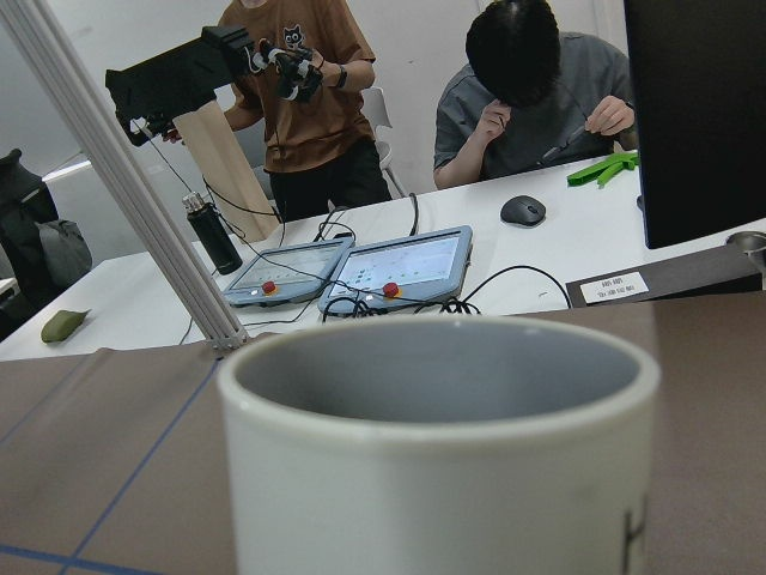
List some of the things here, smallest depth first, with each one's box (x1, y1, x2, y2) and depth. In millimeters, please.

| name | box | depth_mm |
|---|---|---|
| white mug | [218, 316, 659, 575] | 82 |
| black monitor | [625, 0, 766, 248] | 572 |
| aluminum profile post | [0, 0, 248, 350] | 684 |
| black box | [566, 244, 764, 308] | 732 |
| teach pendant tablet | [318, 226, 472, 315] | 1088 |
| black computer mouse | [500, 195, 546, 228] | 1137 |
| green plastic clip | [567, 151, 639, 187] | 1199 |
| teach pendant tablet | [223, 237, 353, 307] | 1258 |
| black bottle | [182, 193, 242, 276] | 1427 |
| dark green pouch | [41, 310, 90, 343] | 1516 |

